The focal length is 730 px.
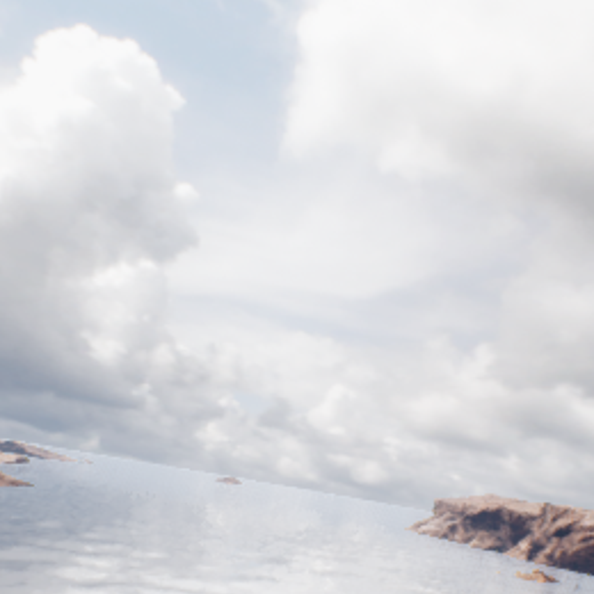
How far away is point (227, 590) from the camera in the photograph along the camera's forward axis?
6844cm

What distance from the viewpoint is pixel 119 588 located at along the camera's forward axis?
60964 mm

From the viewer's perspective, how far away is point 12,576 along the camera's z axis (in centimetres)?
5853

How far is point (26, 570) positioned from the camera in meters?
62.3
